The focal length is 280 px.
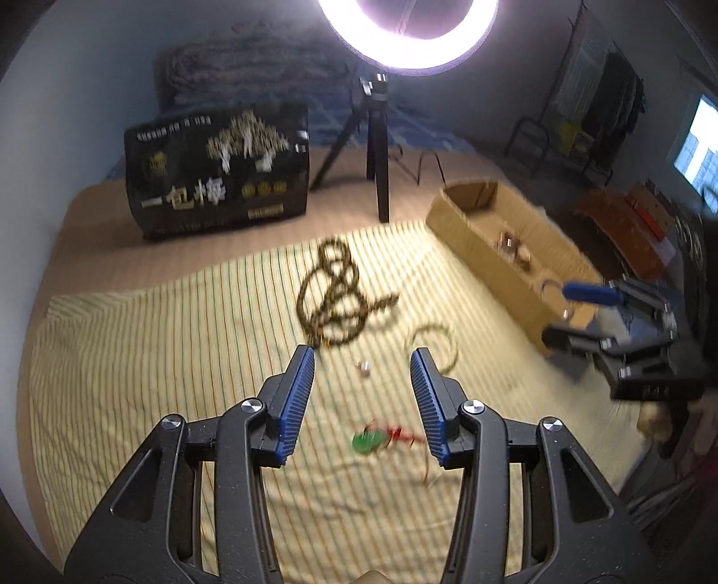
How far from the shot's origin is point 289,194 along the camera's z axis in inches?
12.90

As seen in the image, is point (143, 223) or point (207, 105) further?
point (207, 105)

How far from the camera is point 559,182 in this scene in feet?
5.636

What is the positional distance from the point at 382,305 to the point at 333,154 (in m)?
0.233

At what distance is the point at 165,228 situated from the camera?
0.280 meters

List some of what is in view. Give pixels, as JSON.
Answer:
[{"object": "red cord", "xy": [396, 433]}]

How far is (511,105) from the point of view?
1.594 metres

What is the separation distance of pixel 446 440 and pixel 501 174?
733mm

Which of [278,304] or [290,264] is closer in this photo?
[278,304]

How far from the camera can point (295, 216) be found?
36.2 cm

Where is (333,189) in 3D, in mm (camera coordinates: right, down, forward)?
(-41, -149, 419)

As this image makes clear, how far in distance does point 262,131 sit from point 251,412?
31.0 cm

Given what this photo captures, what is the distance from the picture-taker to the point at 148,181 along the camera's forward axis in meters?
0.239

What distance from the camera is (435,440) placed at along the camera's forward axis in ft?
0.226

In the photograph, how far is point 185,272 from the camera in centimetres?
27.1

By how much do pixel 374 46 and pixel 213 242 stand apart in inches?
11.77

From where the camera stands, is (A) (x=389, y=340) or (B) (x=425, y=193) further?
(B) (x=425, y=193)

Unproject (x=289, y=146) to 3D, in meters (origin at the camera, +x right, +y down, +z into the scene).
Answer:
(-0.085, -0.166, 0.298)
